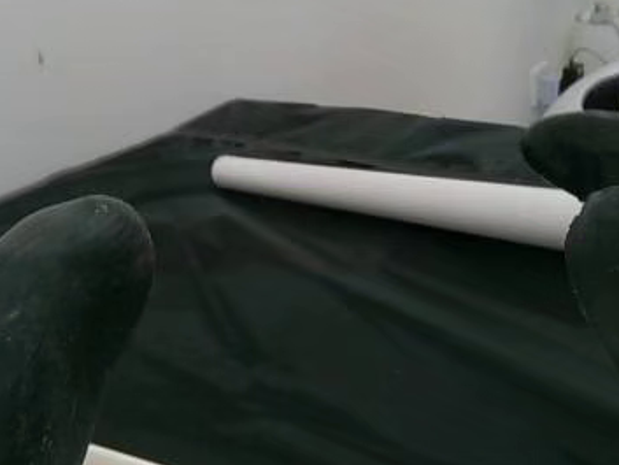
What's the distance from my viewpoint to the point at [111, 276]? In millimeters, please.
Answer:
About 83 mm.
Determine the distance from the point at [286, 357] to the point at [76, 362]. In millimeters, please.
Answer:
That's roughly 261 mm.
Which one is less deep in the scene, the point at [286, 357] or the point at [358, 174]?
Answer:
I'd say the point at [286, 357].
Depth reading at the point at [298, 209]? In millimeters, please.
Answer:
449 mm from the camera.
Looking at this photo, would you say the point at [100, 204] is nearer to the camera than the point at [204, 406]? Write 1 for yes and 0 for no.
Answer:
1
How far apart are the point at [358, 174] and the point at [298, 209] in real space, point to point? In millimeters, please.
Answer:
About 51 mm.
